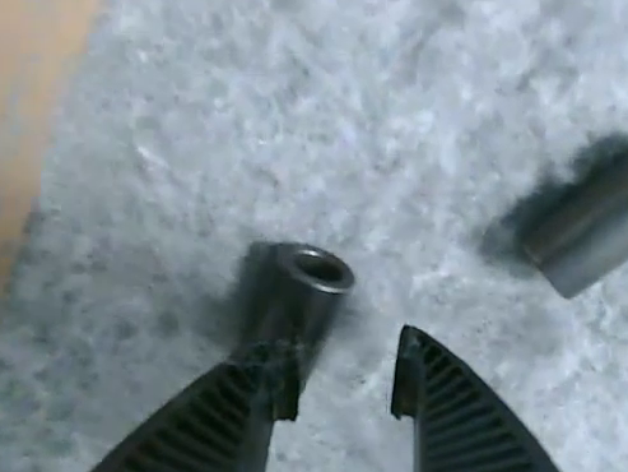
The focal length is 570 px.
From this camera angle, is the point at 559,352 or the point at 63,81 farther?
the point at 559,352

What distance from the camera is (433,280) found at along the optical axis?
0.437ft

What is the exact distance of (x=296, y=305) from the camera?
11.9 cm

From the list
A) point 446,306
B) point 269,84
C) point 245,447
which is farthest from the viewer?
point 446,306

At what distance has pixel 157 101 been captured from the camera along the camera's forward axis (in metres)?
0.117

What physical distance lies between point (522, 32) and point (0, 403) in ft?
0.492

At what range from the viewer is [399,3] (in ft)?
0.355

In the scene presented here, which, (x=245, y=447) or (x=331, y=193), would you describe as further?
(x=331, y=193)

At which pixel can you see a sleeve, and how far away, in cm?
(294,294), 11.8 cm

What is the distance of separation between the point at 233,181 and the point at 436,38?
50 mm

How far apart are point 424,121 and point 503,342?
2.35 inches

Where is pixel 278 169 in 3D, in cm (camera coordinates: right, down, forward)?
(-0.8, -1.4, 12.2)

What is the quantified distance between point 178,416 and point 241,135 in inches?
2.21

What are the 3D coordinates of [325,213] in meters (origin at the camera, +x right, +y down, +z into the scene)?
(0.003, -0.005, 0.127)

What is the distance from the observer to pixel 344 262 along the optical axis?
13.1 centimetres

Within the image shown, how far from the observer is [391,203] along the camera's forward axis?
125mm

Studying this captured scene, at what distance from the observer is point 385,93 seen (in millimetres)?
115

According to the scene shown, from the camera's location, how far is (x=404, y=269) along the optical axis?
132mm
